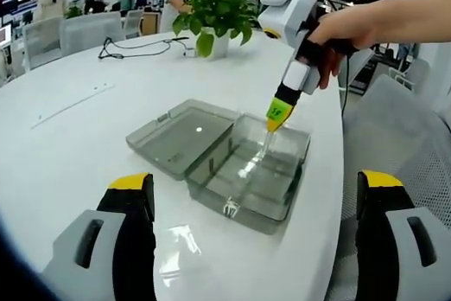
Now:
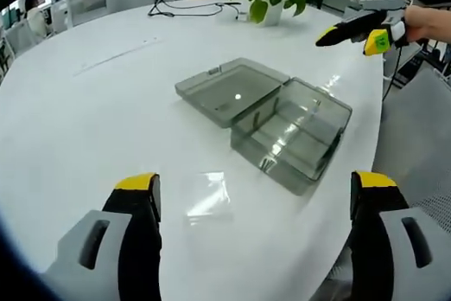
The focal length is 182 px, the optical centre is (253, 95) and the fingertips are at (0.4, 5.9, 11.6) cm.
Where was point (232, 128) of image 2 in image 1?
[187, 180]
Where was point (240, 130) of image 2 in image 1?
[195, 182]
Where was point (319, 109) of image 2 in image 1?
[275, 141]
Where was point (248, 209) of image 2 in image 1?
[221, 258]
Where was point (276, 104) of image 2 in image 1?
[231, 144]
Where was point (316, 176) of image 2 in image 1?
[283, 216]
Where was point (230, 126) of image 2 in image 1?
[184, 179]
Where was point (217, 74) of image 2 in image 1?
[166, 121]
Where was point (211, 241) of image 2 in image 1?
[192, 293]
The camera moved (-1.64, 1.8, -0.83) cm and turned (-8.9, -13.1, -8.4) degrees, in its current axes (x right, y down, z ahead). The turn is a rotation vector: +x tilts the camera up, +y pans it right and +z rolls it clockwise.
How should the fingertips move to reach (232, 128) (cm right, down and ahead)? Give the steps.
Match in image 1: (187, 180)
Lens distortion: too large to triangulate
Depth: about 20.0 cm
Right of the camera = (x - centre x) * depth / focal length = (232 - 253) * 20.0 / 182 = -2.3 cm
Down from the camera = (y - centre y) * depth / focal length = (128 - 95) * 20.0 / 182 = 3.6 cm
From the fingertips = (right, down, depth) - fingertips = (-2.3, 3.6, 20.0) - (0.4, 5.9, 11.6) = (-2.7, -2.3, 8.4) cm
Between the fingers? no
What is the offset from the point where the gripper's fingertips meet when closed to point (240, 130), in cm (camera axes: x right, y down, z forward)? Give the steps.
Match in image 1: (195, 182)
Lens distortion: too large to triangulate
Depth: about 19.8 cm
Right of the camera = (x - centre x) * depth / focal length = (240 - 253) * 19.8 / 182 = -1.4 cm
Down from the camera = (y - centre y) * depth / focal length = (130 - 95) * 19.8 / 182 = 3.8 cm
From the fingertips = (right, down, depth) - fingertips = (-1.4, 3.8, 19.8) - (0.4, 5.9, 11.6) = (-1.8, -2.1, 8.2) cm
Between the fingers? no
